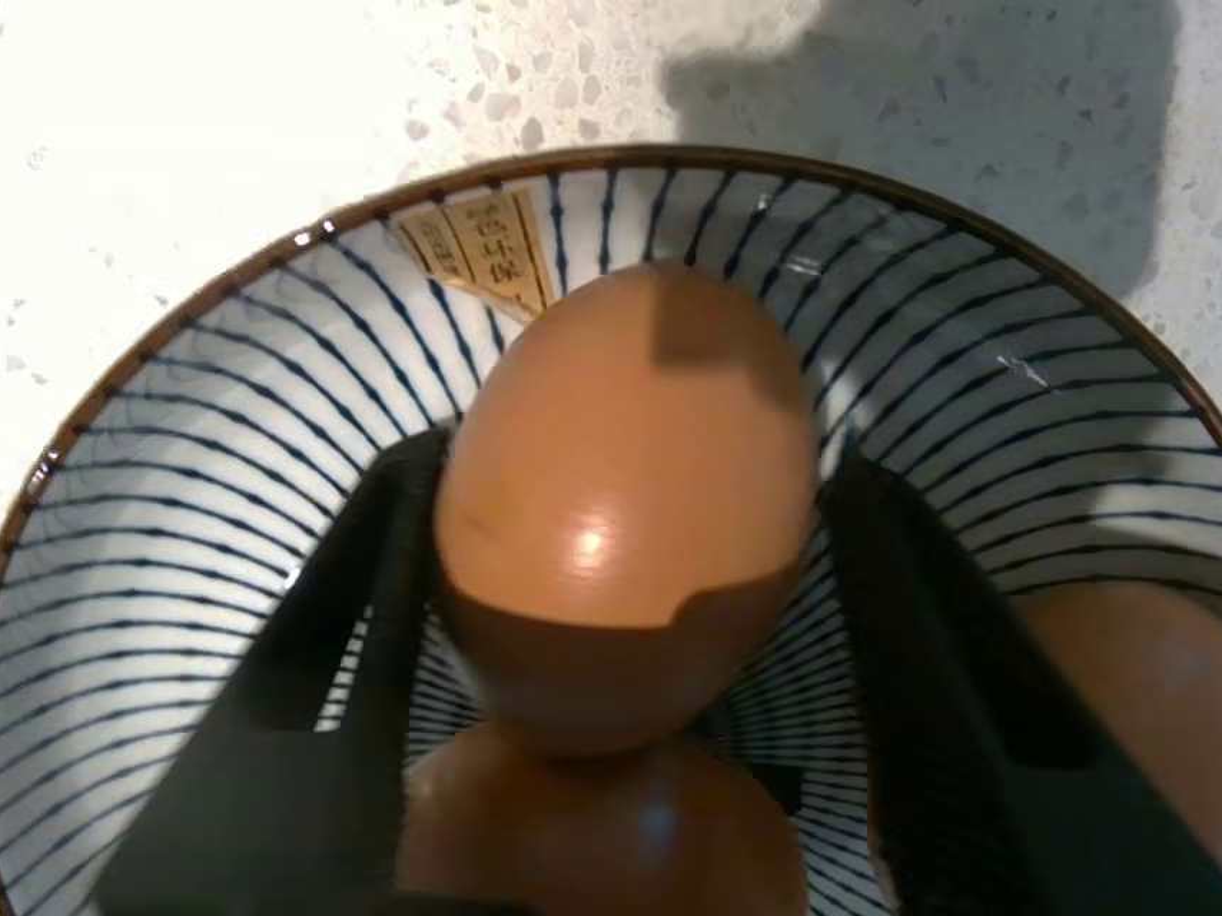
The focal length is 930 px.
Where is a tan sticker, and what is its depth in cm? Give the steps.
Pixel: (472, 238)
Edges: (428, 276), (539, 248)
Size in the image = √((539 − 428)² + (276 − 248)²) = 114 px
Physical size ≈ 1.5 cm
Depth = focal length × physical size ÷ size in the image = 930 × 1.5 ÷ 114 = 12.2 cm
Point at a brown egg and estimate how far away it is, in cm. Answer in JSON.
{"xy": [626, 491], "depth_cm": 9.4}
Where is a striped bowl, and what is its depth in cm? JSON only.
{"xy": [995, 381], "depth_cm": 13.3}
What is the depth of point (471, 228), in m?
0.116
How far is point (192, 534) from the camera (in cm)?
13.7
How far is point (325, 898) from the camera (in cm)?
6.6
